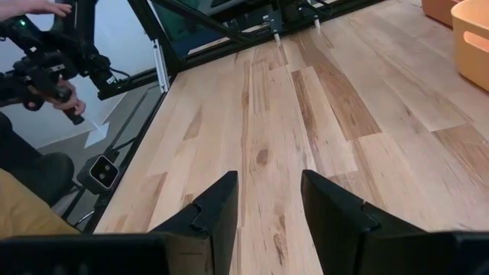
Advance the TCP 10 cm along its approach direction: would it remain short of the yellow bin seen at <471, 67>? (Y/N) Y
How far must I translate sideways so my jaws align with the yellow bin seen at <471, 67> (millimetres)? Measured left/right from the fingertips, the yellow bin seen at <471, 67> sits 257 mm right.
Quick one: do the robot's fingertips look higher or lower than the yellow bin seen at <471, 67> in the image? The robot's fingertips are lower in the image.
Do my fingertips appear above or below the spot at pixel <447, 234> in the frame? The fingertips appear above the spot at pixel <447, 234> in the frame.
